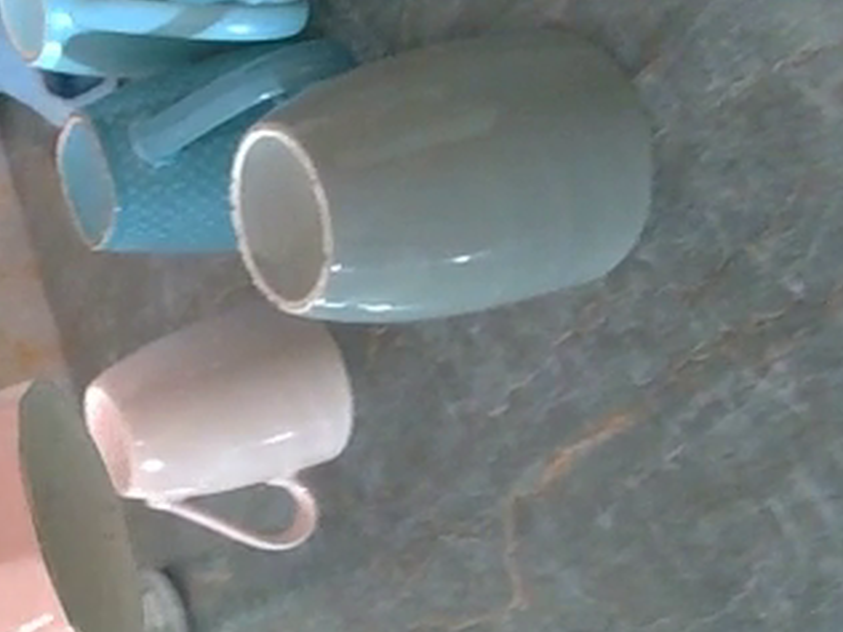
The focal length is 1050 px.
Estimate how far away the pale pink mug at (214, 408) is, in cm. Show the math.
True size ≈ 11.0 cm
Endpoints: (111, 369), (336, 455)
Size in pixels = sqrt((336 - 111)^2 + (455 - 369)^2) = 241 px
Depth = focal length * true size / size in pixels = 1050 * 11.0 / 241 = 47.9 cm
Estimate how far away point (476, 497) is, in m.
0.41
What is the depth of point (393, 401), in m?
0.44
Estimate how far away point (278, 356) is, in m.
0.46
